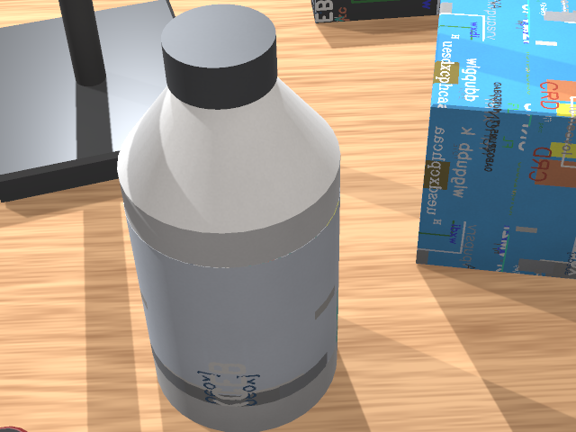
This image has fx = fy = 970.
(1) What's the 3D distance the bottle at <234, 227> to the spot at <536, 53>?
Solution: 0.146 m.
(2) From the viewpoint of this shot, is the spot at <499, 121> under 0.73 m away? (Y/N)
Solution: Y.
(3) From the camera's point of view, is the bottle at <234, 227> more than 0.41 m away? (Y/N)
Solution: N.
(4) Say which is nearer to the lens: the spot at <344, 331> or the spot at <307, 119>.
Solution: The spot at <307, 119>.
